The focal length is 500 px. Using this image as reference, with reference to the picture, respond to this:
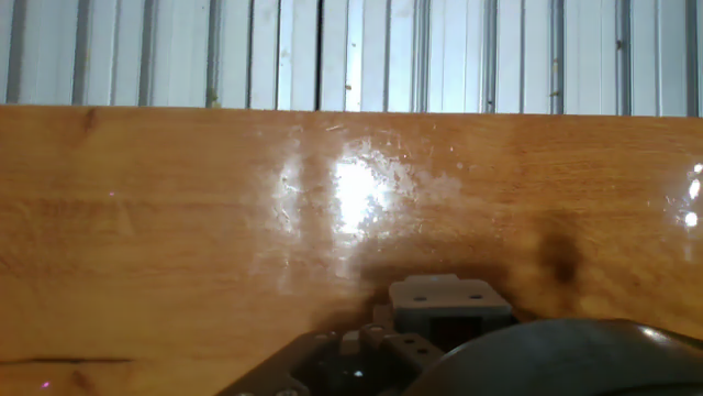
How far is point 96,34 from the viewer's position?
0.31 meters

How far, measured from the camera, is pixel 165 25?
312 millimetres

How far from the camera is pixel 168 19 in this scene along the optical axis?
313 millimetres

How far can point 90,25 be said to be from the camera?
312 millimetres
